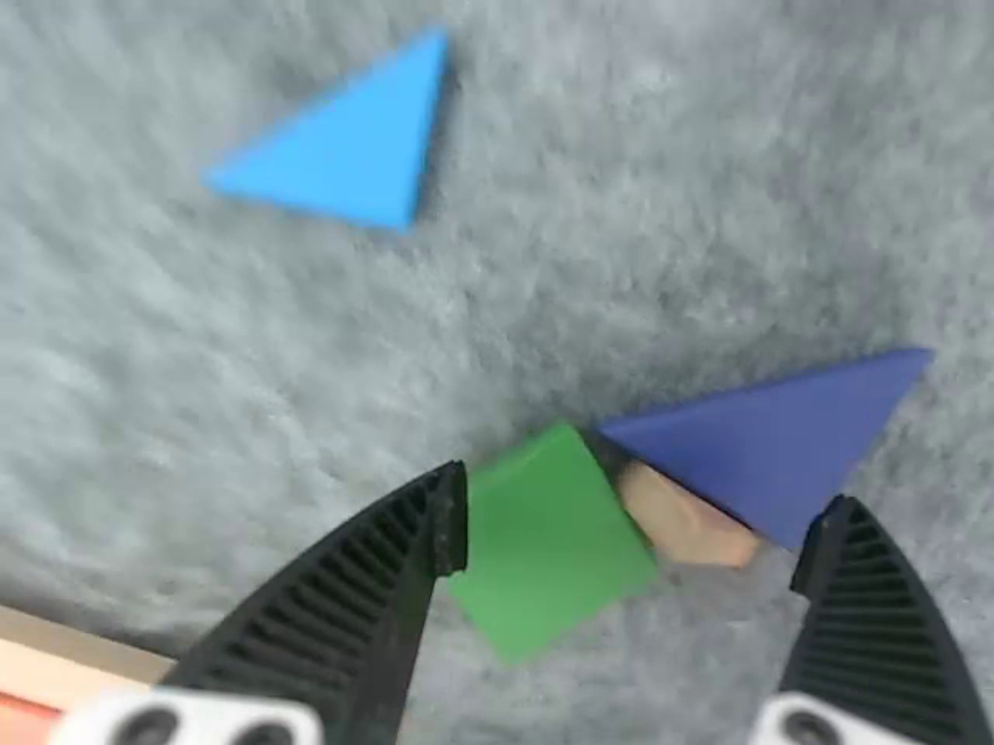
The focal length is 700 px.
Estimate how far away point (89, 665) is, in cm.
12.6
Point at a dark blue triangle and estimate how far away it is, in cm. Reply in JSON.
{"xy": [769, 443], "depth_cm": 13.7}
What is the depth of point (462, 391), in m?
0.137
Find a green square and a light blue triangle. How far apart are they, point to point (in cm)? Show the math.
Green square: pixel (547, 536), depth ≈ 13.3 cm
Light blue triangle: pixel (344, 140), depth ≈ 11.8 cm
Offset across the image ≈ 7.9 cm
Depth offset = 13.3 - 11.8 = 1.5 cm
Distance = √(offset across the image² + depth offset²) = √(7.9² + 1.5²) = 8.0 cm
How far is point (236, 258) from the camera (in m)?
0.128
